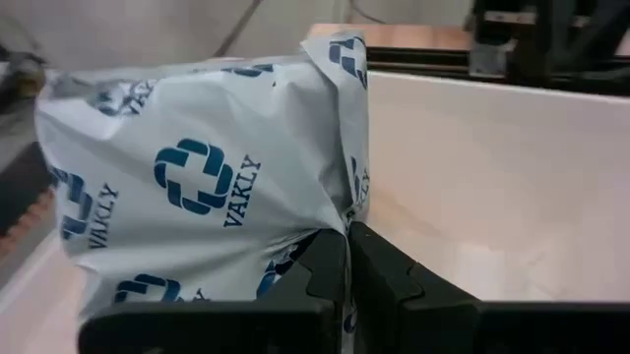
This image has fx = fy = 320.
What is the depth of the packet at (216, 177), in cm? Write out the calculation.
Actual span ≈ 9.7 cm
Opposite edges: (58, 200), (368, 156)
Apparent span = √((368 − 58)² + (200 − 156)²) = 313 px
Depth = focal length × actual span ÷ apparent span = 320 × 9.7 ÷ 313 = 9.9 cm
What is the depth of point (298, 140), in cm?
9.9
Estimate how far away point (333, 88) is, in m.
0.100
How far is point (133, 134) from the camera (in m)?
0.091
